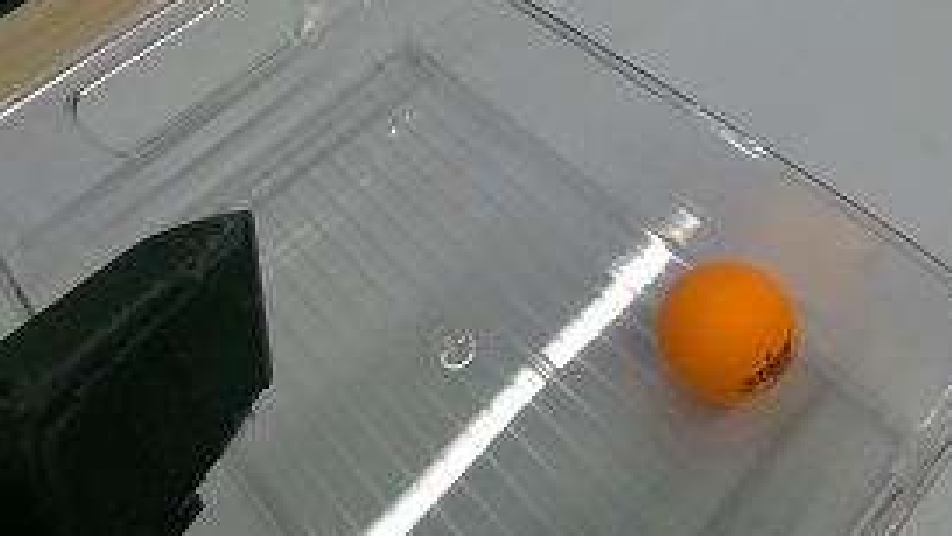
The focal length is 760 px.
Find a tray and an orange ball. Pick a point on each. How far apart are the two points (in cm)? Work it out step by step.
Tray: at (474, 460), depth ≈ 23.7 cm
Orange ball: at (726, 317), depth ≈ 20.7 cm
Offset across the image ≈ 8.8 cm
Depth offset = 23.7 − 20.7 = 3.0 cm
Distance = √(offset across the image² + depth offset²) = √(8.8² + 3.0²) = 9.3 cm
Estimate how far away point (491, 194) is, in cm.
29.1
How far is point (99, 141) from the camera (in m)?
0.335
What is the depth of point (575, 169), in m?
0.294
